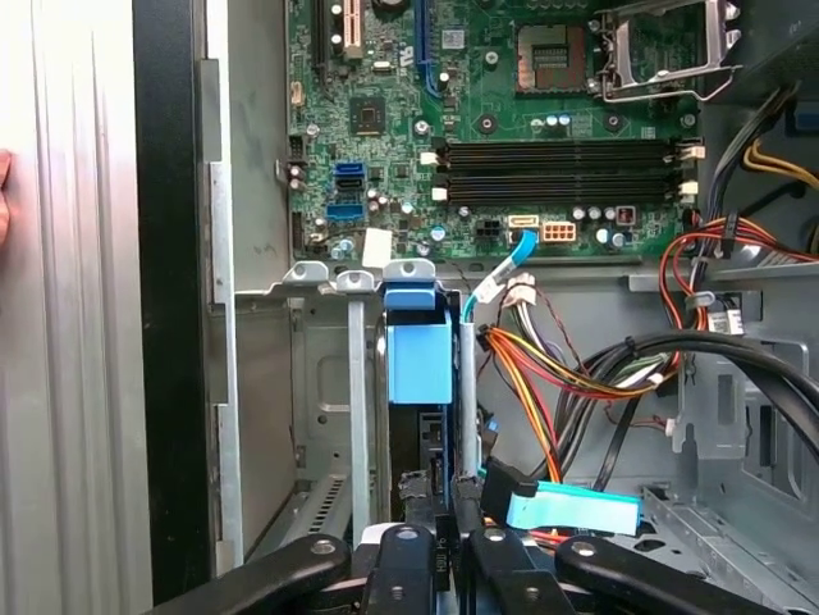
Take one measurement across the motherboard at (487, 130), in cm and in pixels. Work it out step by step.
True span ≈ 24.4 cm
Opposite edges: (289, 130), (698, 130)
Span in the image = 698 - 289 = 409 px
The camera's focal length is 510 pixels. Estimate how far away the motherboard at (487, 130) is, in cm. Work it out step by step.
Depth = focal length · true span / span in the image = 510 · 24.4 / 409 = 30.4 cm
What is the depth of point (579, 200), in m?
0.30
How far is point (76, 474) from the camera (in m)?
0.34
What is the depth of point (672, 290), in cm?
30.4
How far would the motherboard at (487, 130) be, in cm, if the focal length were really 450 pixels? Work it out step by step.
Depth = focal length · true span / span in the image = 450 · 24.4 / 409 = 26.8 cm
